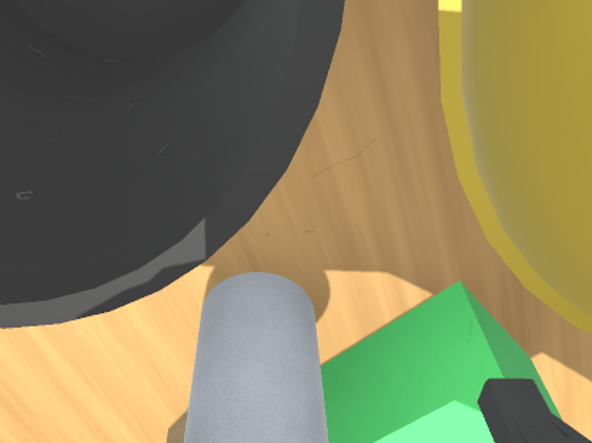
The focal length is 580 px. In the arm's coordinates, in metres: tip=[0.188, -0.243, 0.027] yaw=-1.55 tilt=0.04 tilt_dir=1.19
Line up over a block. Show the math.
Block: at (418, 415)
Where the gripper would land: (232, 222)
Gap right in the image: about 0.046 m
Gap up in the image: about -0.031 m
Image right, in the arm's axes = (cos(yaw), sin(yaw)) = (cos(-1.55), sin(-1.55)) = (0.021, -1.000)
Image up, in the arm's axes = (-sin(yaw), cos(yaw)) = (1.000, 0.021)
Move = gap right * image right + gap up * image up = 0.046 * (0.021, -1.000) + (-0.031) * (1.000, 0.021) = (-0.030, -0.047) m
New position = tip + move = (0.188, -0.243) + (-0.030, -0.047) = (0.158, -0.290) m
Length of the move = sqrt((-0.030)^2 + (-0.047)^2) = 0.056 m
Lined up to begin with (within 0.02 m)? 0.056 >= 0.02, so no
